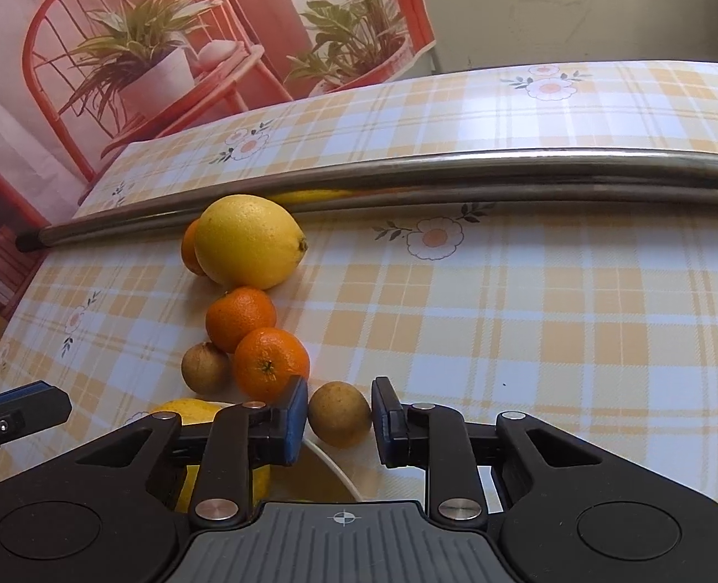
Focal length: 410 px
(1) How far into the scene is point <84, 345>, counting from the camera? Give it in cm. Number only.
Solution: 28.6
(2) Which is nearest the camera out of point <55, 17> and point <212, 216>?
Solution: point <212, 216>
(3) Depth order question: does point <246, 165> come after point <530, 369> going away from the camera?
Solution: Yes.
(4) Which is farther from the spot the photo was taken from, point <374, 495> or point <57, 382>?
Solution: point <57, 382>
